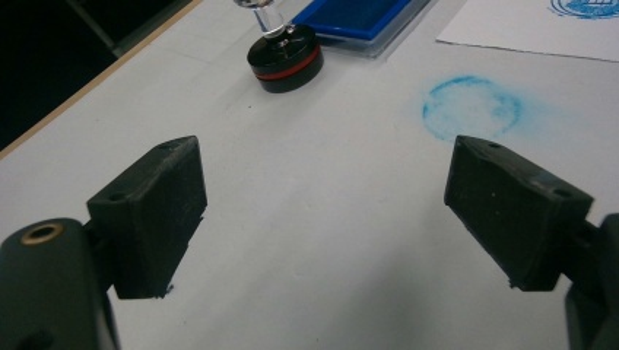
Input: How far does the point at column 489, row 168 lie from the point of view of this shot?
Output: Roughly 3.3 inches
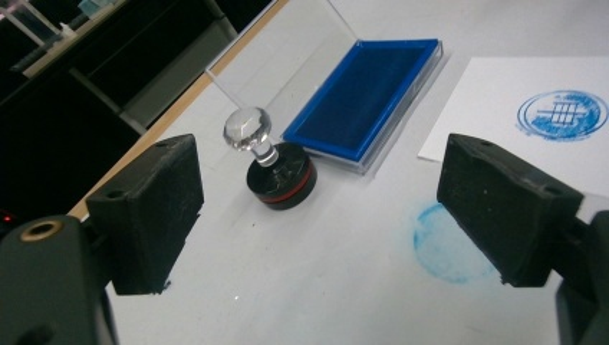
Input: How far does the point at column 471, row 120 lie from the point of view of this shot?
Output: Roughly 8.5 inches
